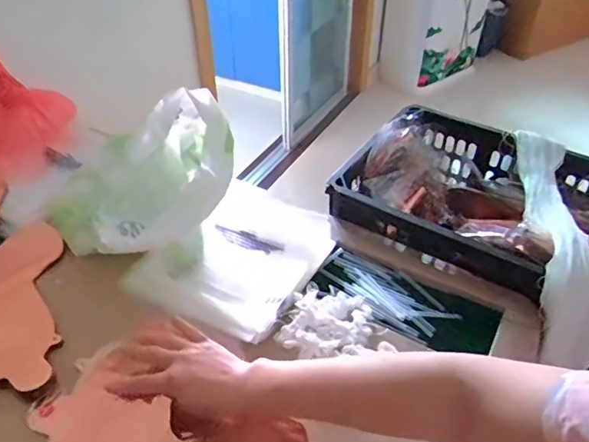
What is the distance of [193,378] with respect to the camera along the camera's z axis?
492mm

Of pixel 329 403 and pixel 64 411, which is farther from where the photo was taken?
pixel 64 411

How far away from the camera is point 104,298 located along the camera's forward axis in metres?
0.642

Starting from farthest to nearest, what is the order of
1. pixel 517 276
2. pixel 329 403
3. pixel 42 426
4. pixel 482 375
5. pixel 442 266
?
pixel 442 266 > pixel 517 276 > pixel 42 426 > pixel 329 403 > pixel 482 375

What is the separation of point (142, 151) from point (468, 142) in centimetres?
56.6

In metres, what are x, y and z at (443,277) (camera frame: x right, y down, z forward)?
(0.206, 0.078, 0.686)

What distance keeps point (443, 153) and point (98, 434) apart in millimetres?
723

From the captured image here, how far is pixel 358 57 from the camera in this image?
257.1cm

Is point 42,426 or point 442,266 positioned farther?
point 442,266

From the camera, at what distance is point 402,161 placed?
32.98 inches

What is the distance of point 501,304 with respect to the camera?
63.6 cm

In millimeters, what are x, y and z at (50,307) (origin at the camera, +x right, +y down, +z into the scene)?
(-311, 110, 638)

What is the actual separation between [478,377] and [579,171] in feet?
1.797

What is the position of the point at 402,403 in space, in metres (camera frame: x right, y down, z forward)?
(0.094, 0.158, 0.430)

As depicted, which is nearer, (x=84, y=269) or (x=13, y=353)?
(x=13, y=353)

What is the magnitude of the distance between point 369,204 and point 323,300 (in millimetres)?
189

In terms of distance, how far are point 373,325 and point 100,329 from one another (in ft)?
1.084

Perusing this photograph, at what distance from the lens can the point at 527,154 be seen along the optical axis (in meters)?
0.851

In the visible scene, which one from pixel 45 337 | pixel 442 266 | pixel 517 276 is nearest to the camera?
pixel 45 337

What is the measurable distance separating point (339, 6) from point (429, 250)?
2.091 meters

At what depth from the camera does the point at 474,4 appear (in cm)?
257.9

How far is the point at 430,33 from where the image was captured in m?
2.450

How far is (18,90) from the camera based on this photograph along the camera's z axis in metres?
0.861
